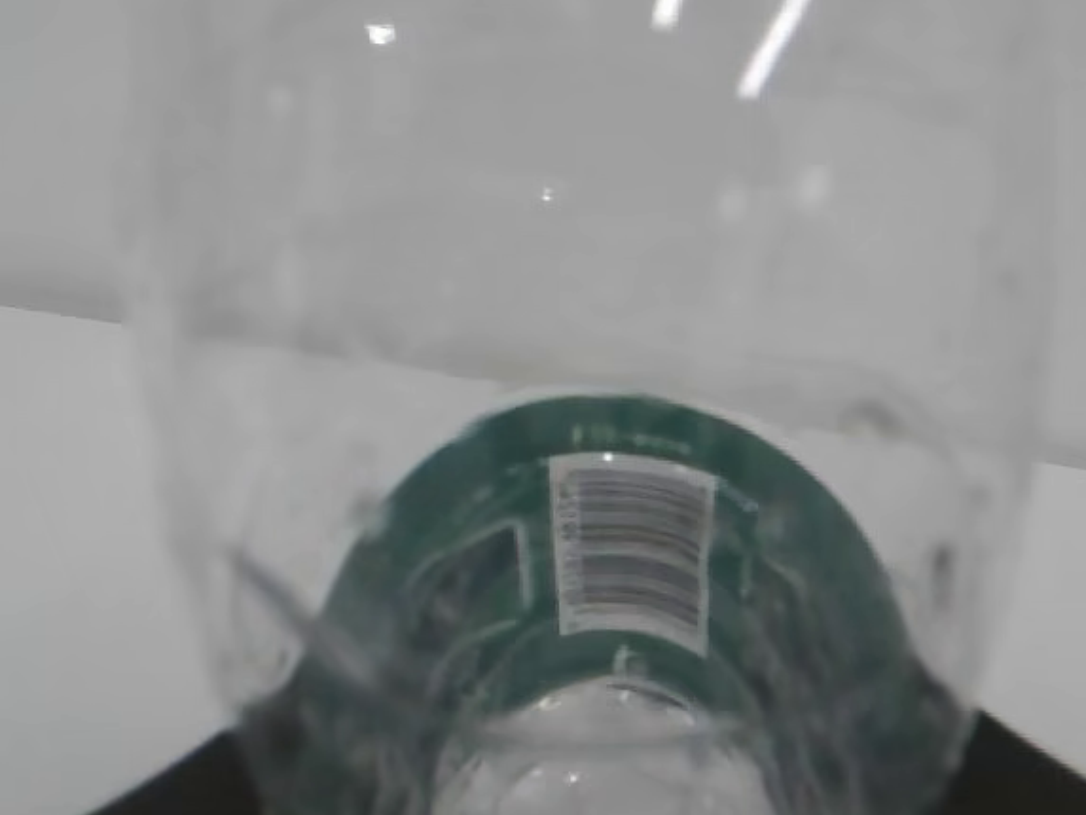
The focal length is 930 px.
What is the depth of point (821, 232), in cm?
36.1
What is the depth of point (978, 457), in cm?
36.8
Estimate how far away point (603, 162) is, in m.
0.360
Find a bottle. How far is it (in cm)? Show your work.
Pixel: (592, 323)
Endpoints: (162, 437), (1031, 437)
Size in pixels = 1031 - 162 = 869 px
Physical size ≈ 34.1 cm
Distance from the camera = focal length × physical size / size in pixels = 930 × 34.1 / 869 = 36.5 cm
